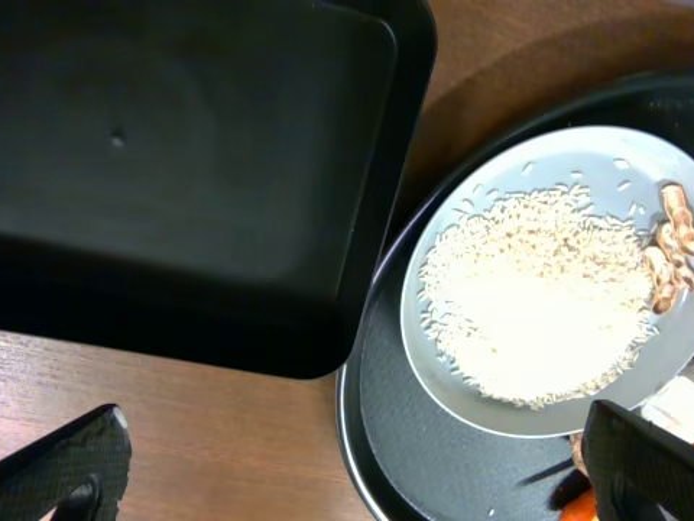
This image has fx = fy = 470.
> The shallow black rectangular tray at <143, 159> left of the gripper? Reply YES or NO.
YES
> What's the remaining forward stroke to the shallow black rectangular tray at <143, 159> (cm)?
approximately 16 cm
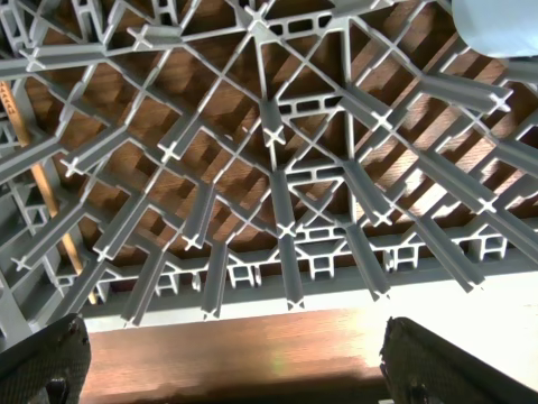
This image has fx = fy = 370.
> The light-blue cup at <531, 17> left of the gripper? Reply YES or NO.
NO
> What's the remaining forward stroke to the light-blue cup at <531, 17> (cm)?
approximately 11 cm
